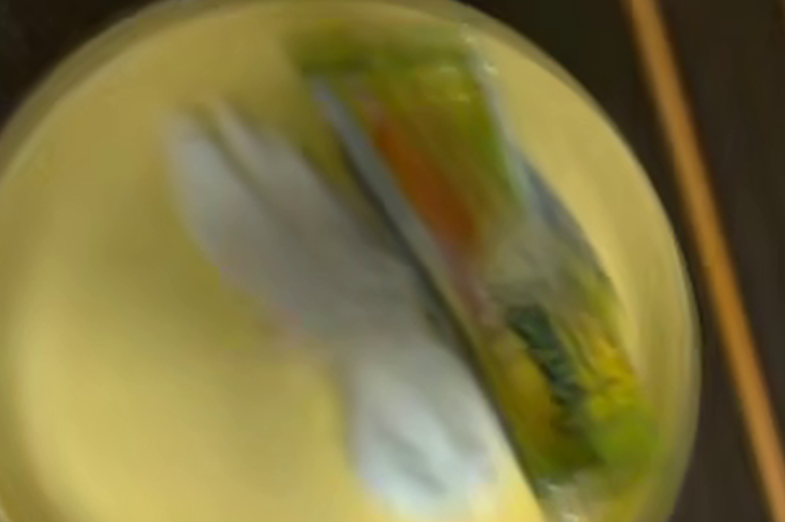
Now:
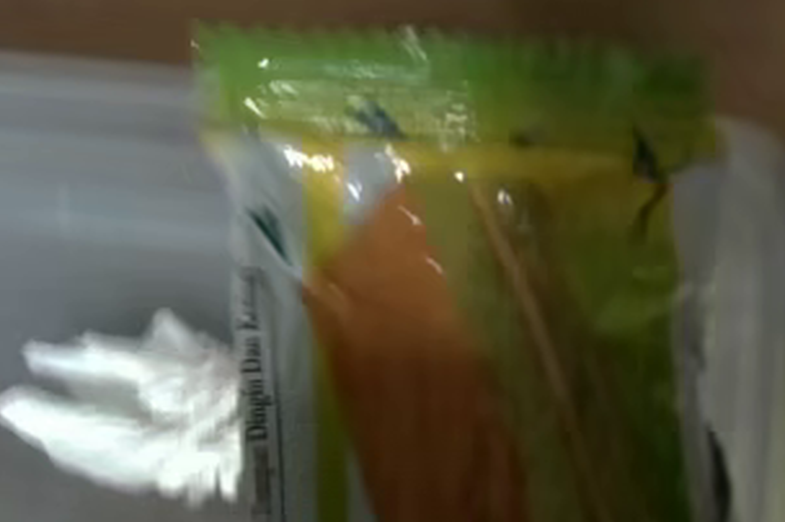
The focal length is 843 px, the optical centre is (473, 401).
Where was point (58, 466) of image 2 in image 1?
out of view
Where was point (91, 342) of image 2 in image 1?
out of view
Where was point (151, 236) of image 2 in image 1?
out of view
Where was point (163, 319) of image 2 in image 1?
out of view
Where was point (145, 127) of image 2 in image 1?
out of view
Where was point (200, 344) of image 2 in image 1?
out of view
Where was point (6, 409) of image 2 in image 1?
out of view
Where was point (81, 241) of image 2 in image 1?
out of view
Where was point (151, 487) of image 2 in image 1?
out of view
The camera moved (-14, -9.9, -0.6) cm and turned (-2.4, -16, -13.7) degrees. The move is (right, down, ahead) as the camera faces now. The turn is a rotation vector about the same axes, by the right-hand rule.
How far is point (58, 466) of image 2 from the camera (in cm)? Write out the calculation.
Same point in image 1: out of view, so can't triangulate
Depth ≈ 24.8 cm
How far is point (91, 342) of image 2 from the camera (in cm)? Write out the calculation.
Same point in image 1: out of view, so can't triangulate
Depth ≈ 24.4 cm
